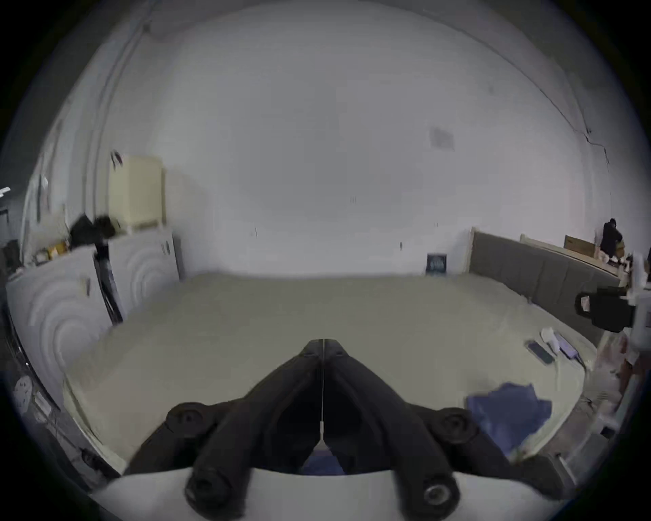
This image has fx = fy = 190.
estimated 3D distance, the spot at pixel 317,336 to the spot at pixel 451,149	1500 millimetres.
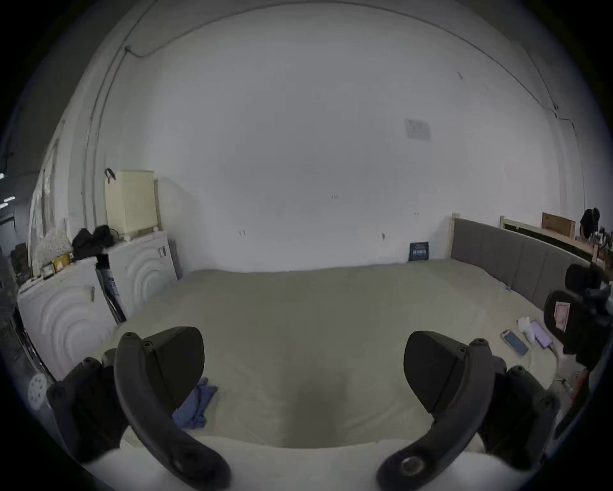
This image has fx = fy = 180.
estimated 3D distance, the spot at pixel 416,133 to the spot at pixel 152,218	2078 millimetres.
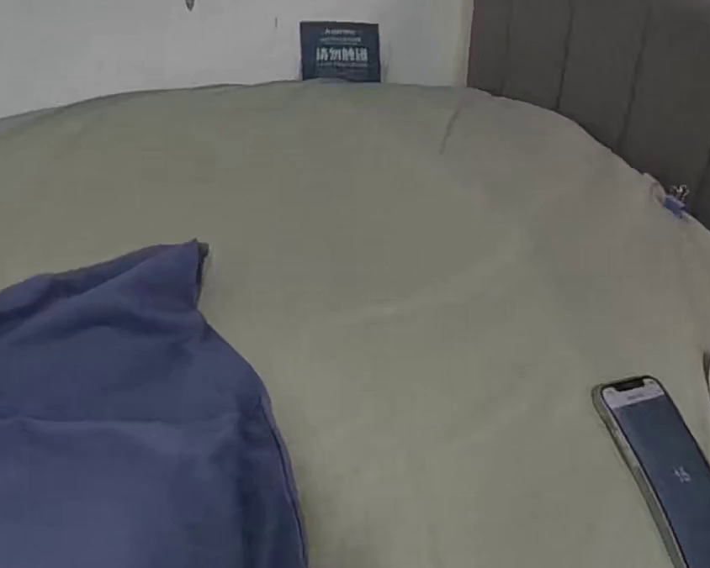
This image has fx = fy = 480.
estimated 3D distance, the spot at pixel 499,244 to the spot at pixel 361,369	199 millimetres.
